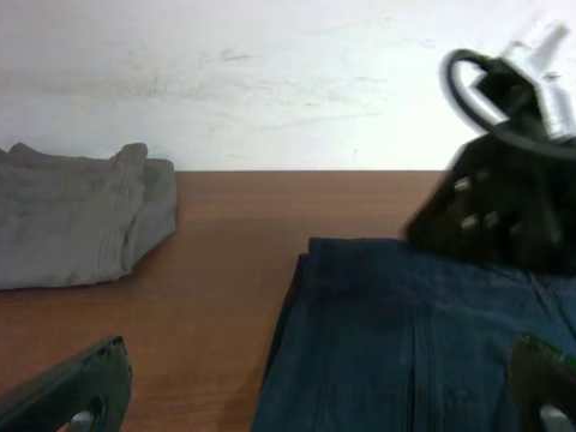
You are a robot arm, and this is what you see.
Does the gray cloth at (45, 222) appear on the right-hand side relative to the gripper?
No.
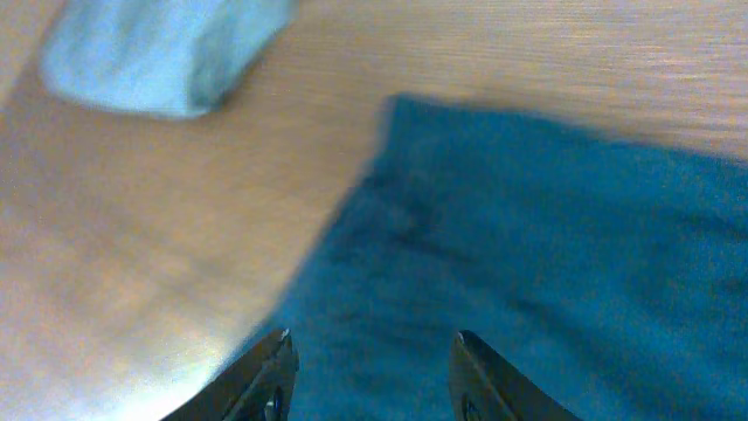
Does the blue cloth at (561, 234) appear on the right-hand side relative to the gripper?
Yes.
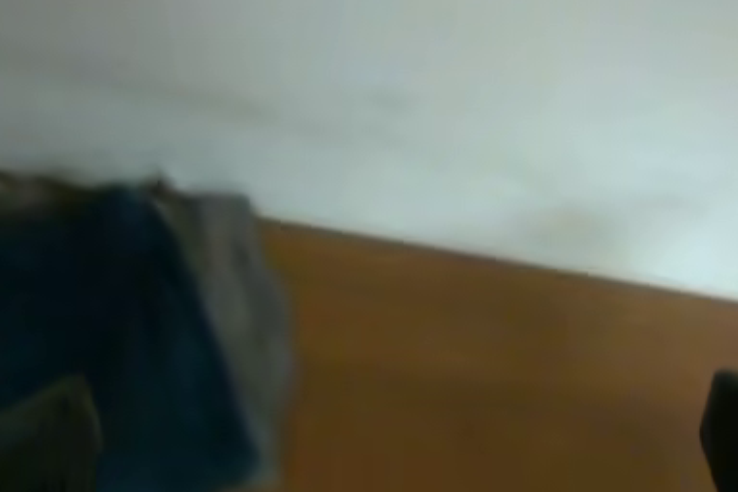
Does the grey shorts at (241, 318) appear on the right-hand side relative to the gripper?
No.
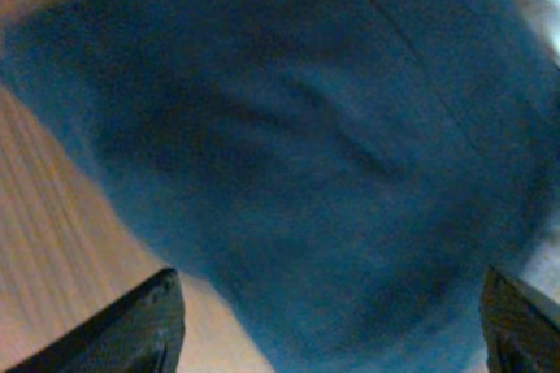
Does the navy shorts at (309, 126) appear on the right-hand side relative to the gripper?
No.
